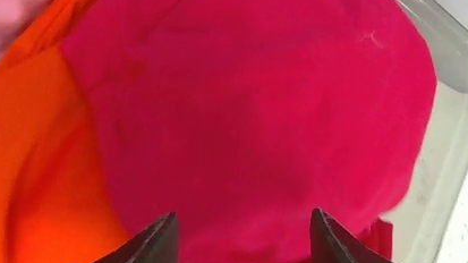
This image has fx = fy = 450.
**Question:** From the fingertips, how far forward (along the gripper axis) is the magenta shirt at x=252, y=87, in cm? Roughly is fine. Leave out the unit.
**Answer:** 8

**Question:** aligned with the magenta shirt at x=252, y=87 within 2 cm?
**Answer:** Yep.

